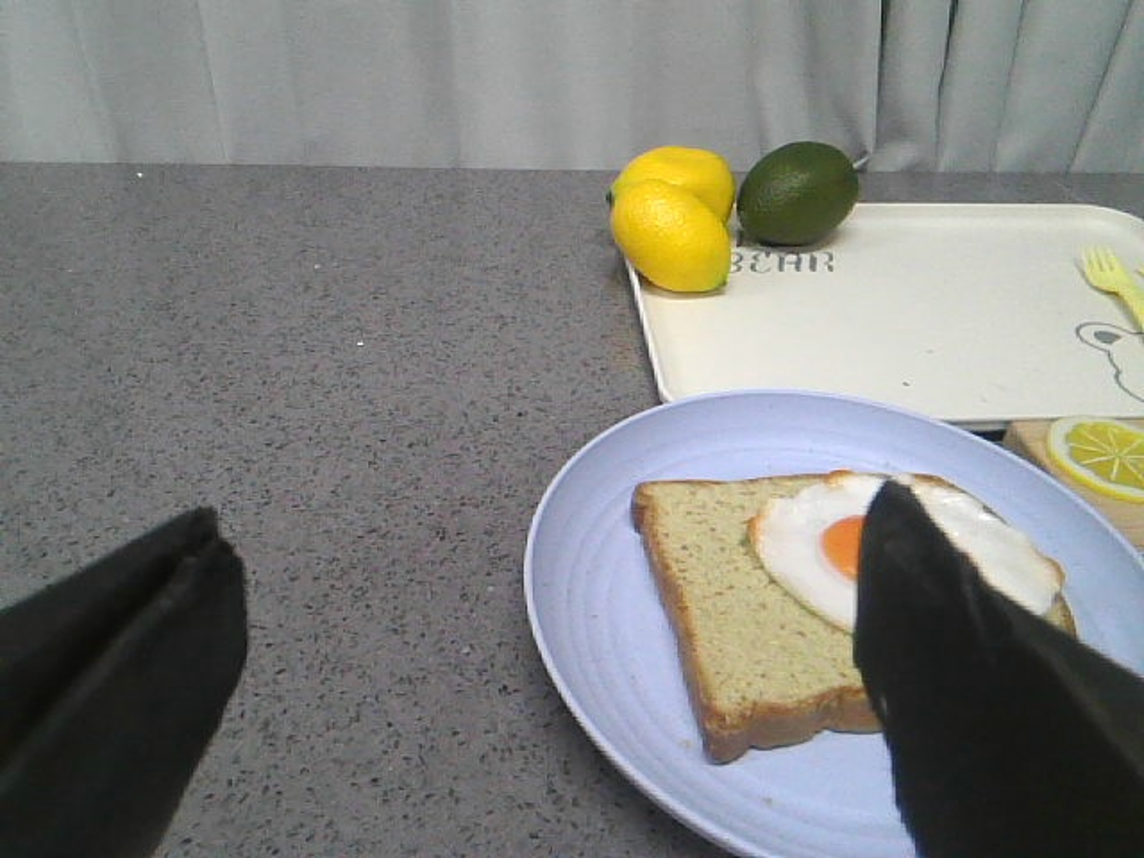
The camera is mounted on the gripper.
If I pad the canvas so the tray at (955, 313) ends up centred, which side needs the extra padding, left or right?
right

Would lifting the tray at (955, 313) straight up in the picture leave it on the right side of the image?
yes

